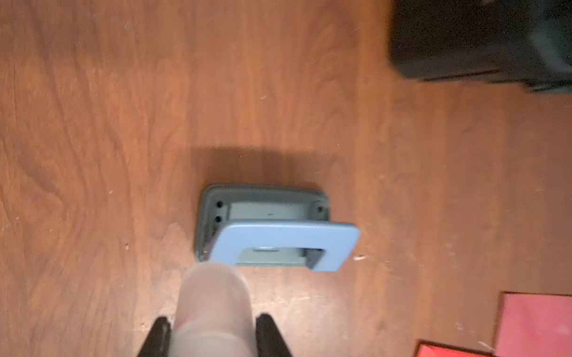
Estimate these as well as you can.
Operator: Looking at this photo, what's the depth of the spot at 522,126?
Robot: That's 0.359 m.
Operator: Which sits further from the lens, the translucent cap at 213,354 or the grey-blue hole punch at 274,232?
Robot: The grey-blue hole punch is deeper.
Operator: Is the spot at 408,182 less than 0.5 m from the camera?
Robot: yep
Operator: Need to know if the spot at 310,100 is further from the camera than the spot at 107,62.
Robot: yep
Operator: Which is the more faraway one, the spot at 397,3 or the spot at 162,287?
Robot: The farther one is the spot at 397,3.
